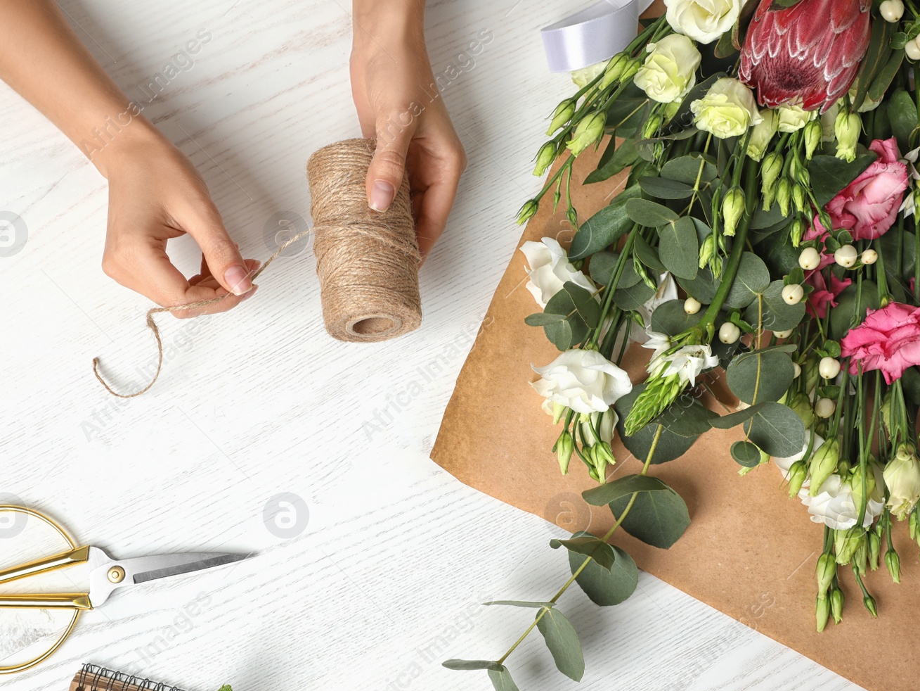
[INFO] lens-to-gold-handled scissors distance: 58.9 cm.
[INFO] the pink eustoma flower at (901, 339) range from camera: 42.2 cm.
